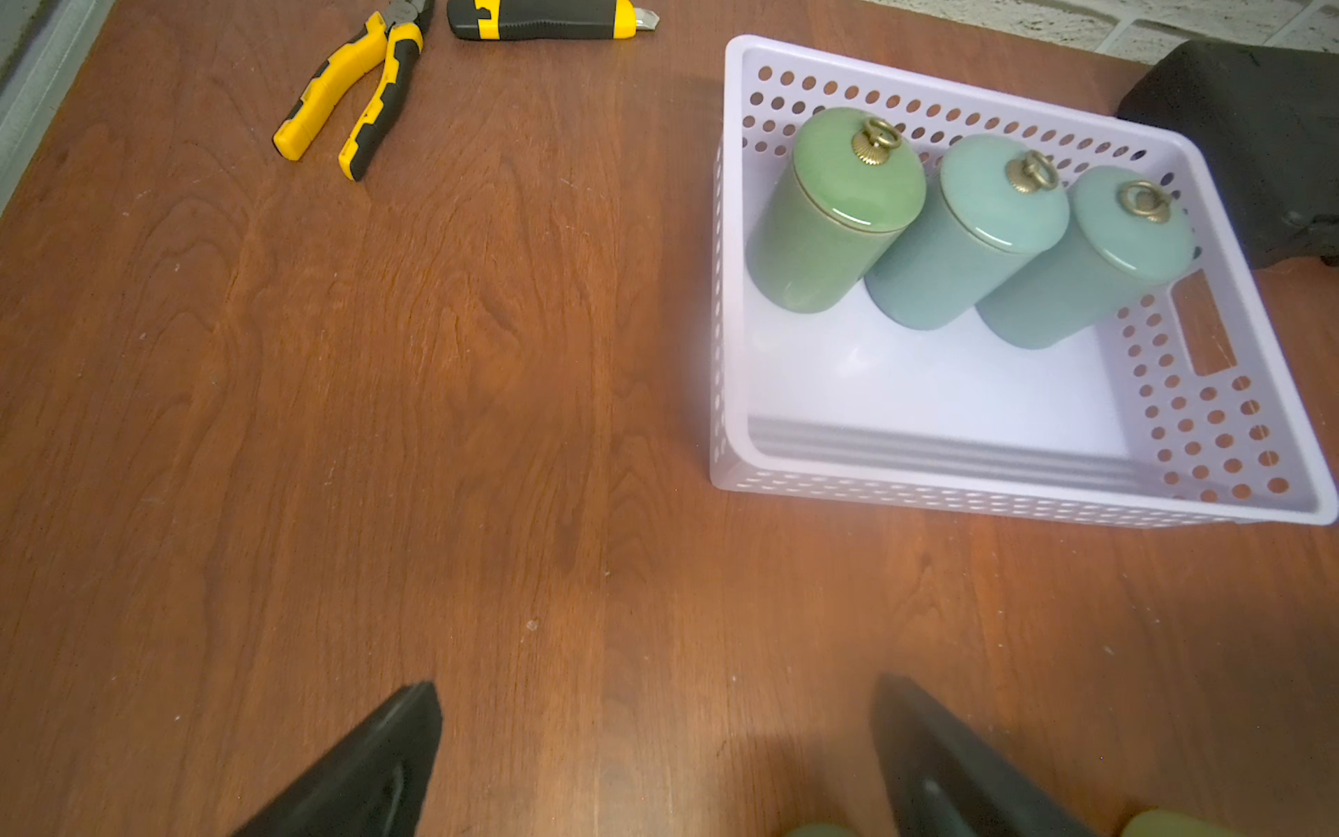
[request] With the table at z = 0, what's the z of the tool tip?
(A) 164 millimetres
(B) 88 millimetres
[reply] A
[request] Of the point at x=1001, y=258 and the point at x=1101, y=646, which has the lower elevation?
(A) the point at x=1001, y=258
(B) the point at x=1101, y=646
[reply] B
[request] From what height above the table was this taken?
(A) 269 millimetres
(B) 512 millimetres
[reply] A
